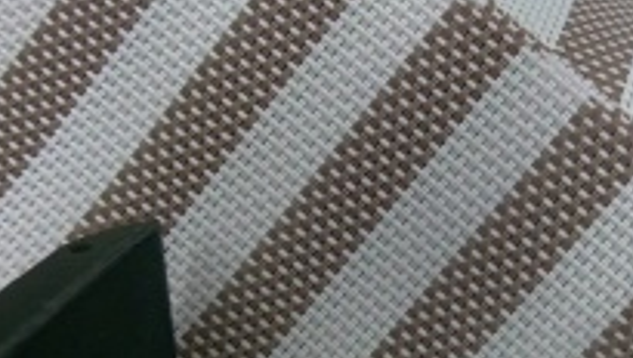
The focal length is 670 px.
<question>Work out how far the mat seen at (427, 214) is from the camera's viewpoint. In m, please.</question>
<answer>0.104 m</answer>
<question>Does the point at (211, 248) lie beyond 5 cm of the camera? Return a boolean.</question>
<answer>true</answer>
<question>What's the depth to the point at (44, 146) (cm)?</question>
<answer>11.8 cm</answer>
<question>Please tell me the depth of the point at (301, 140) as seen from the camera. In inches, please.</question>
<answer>4.3 in</answer>
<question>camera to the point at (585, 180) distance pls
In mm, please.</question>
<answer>99 mm</answer>
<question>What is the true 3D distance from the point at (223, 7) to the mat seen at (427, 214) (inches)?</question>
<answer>1.8 in</answer>
